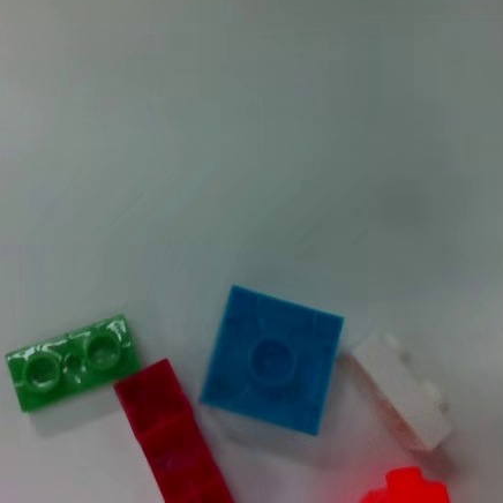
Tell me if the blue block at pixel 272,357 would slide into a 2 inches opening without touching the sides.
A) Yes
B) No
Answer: A
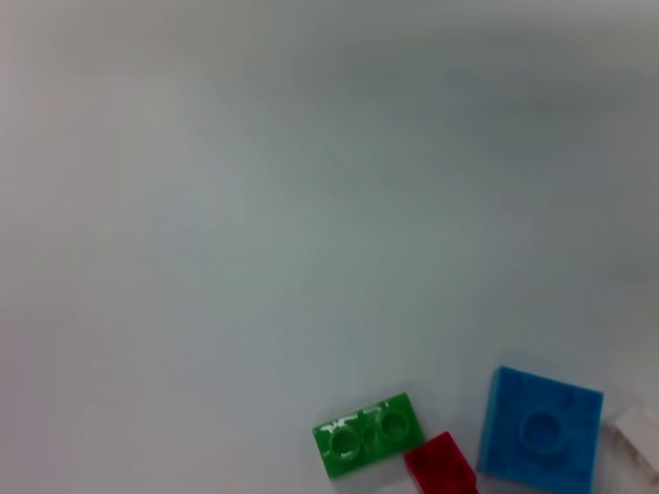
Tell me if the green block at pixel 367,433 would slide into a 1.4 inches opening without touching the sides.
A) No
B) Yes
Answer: B
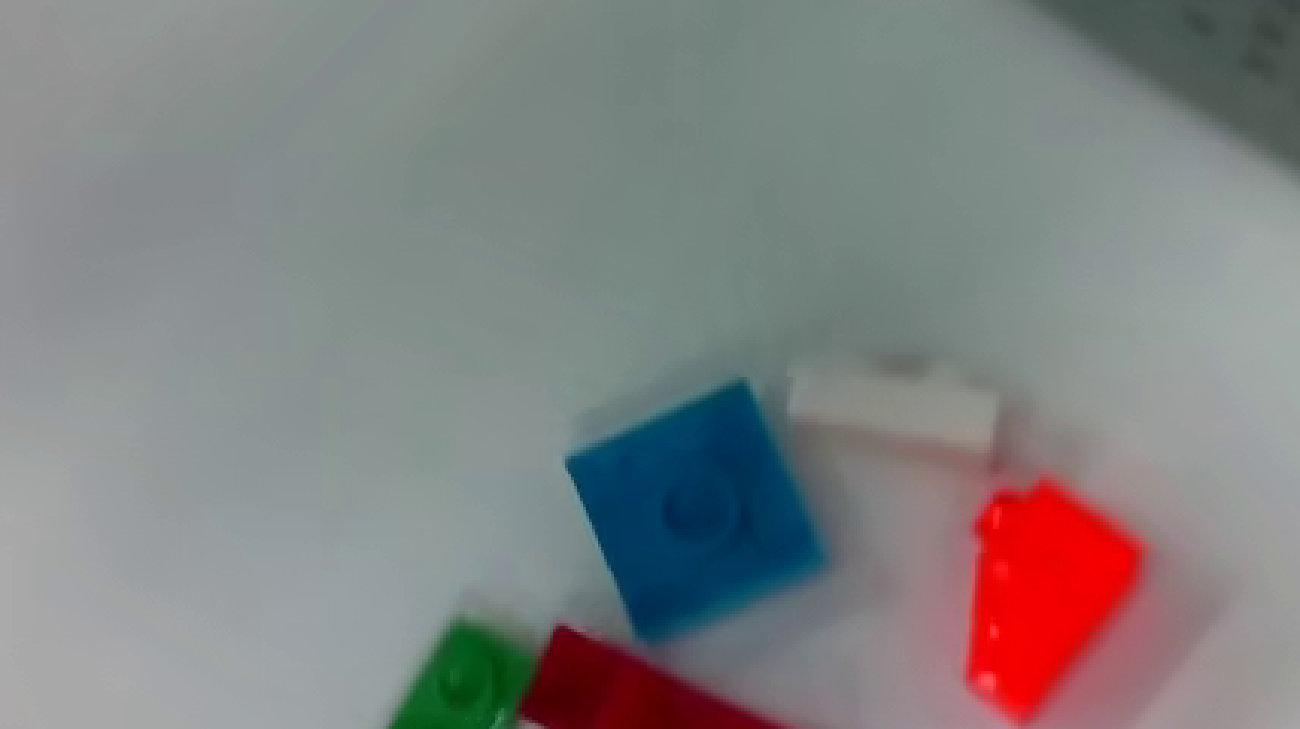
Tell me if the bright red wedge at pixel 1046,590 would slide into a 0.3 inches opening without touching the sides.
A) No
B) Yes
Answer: A
